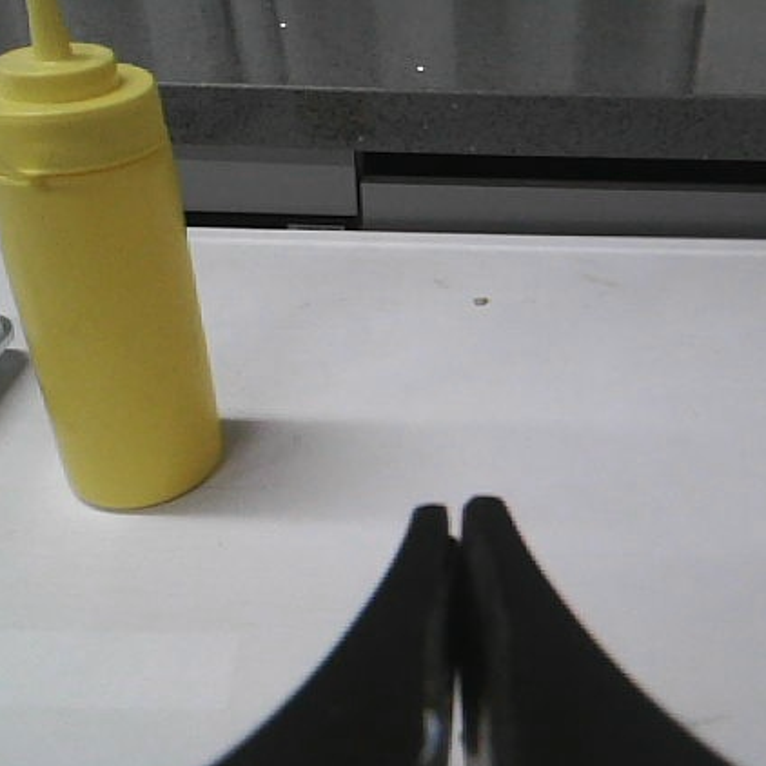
How should I move — left/right, up/down — so the gripper aims at the bottle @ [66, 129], in m? Use a full sentence.

The end effector points straight at the bottle after shifting 0.125 m to the left and 0.030 m up.

What distance is the bottle from the camera at, in m? Use a full sentence.

The estimated depth of the bottle from the camera is 0.277 m.

